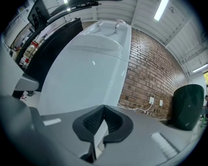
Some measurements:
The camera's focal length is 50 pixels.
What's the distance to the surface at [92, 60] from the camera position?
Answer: 135 millimeters
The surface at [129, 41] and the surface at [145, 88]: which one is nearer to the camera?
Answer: The surface at [129, 41]
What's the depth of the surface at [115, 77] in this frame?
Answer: 123 millimeters
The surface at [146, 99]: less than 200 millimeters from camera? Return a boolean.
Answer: False
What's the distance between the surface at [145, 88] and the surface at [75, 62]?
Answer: 735 millimeters
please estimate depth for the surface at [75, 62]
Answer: 138 millimeters
